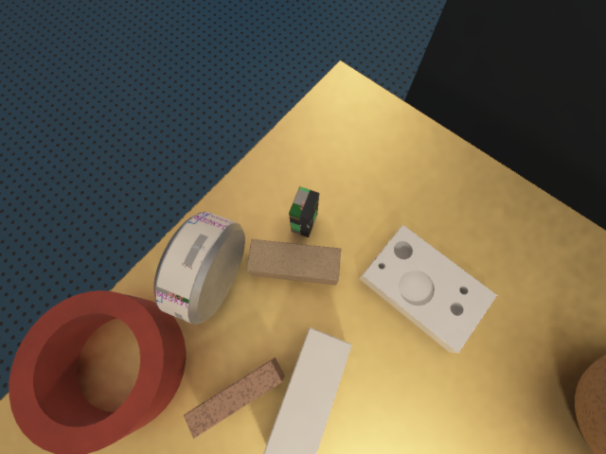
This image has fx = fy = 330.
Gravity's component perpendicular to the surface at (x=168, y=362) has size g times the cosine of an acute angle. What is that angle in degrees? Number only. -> 90
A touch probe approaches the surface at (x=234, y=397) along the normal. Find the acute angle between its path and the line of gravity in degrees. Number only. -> 0
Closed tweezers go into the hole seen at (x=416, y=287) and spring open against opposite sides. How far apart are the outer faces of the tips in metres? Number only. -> 0.03
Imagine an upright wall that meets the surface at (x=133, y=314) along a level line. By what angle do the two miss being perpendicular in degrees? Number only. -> 0
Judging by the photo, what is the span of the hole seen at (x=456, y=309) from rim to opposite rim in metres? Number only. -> 0.01
